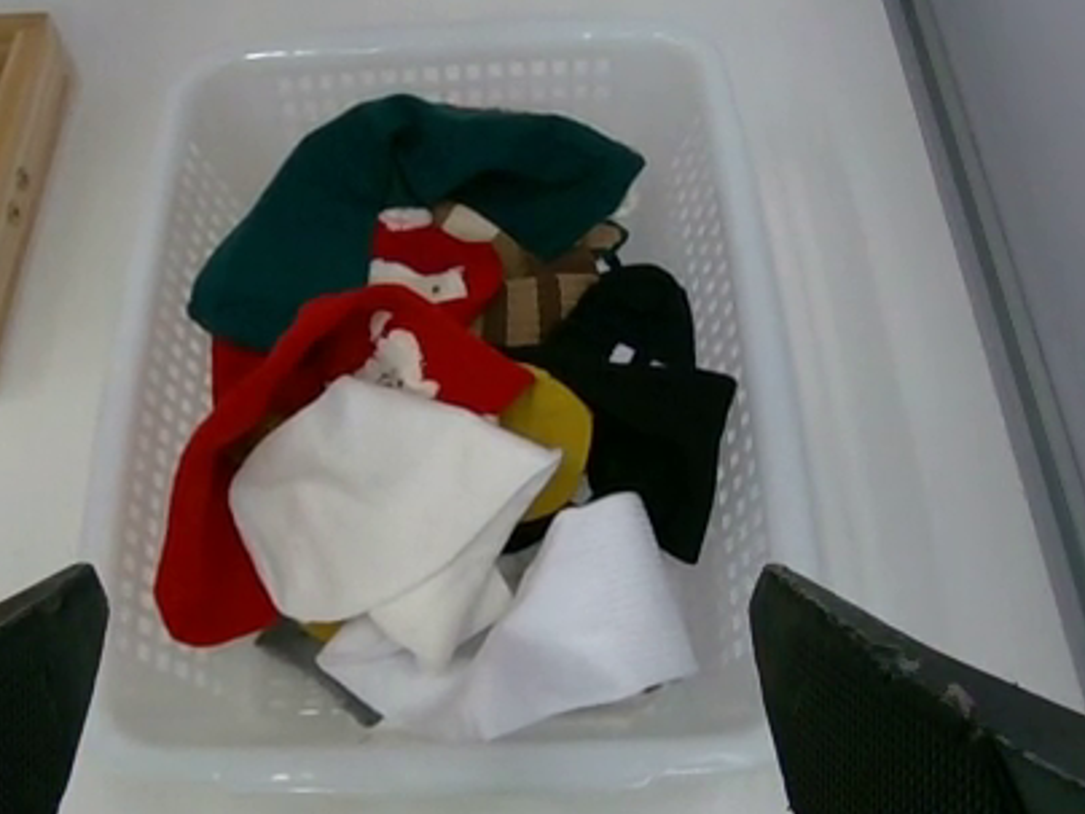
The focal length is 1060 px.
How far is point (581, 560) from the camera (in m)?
0.394
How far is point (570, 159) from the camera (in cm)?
47.3
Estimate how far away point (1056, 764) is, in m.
0.081
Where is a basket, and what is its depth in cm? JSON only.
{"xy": [224, 715], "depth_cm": 43.8}
